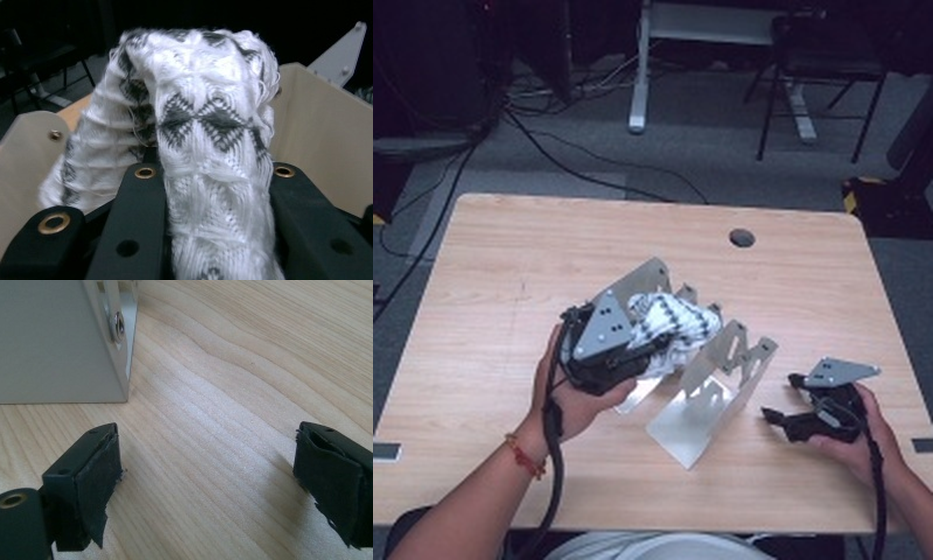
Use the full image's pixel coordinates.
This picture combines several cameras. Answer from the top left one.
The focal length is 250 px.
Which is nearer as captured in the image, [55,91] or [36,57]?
[36,57]

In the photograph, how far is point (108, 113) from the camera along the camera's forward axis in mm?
100

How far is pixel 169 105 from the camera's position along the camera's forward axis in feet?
0.236

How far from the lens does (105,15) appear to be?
4.288 feet

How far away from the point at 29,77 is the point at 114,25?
83.1 cm

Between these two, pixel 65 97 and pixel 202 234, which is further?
pixel 65 97

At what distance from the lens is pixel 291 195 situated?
0.230 feet

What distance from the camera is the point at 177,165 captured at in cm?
6.8

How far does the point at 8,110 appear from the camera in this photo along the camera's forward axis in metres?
1.779

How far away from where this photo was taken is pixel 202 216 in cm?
6.3

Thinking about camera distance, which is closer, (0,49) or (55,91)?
(0,49)

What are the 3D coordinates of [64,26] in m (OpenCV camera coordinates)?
(-0.767, -0.716, 1.559)

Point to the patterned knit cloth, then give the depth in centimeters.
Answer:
(209, 145), 6.7 centimeters

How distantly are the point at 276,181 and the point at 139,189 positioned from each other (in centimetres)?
4.1

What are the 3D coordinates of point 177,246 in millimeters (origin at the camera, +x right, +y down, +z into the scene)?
(-2, 26, 62)

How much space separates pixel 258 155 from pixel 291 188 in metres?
0.014

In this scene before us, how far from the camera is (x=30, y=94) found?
1582 millimetres
